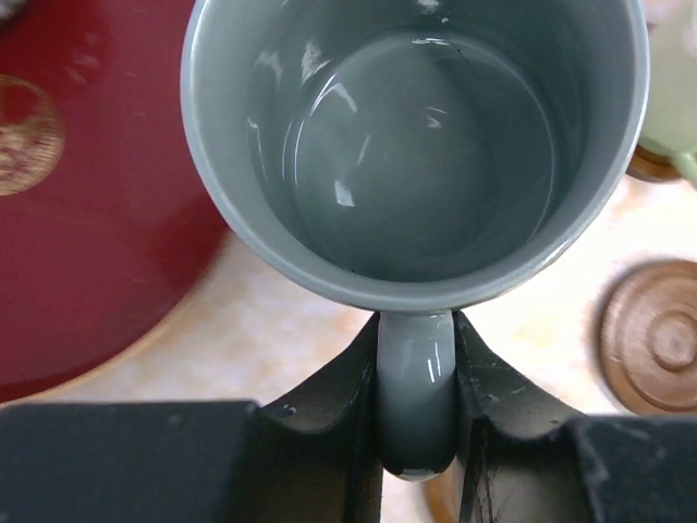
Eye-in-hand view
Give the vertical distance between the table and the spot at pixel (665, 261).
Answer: Its height is 0.0 in.
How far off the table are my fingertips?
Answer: The drop is 5.7 in.
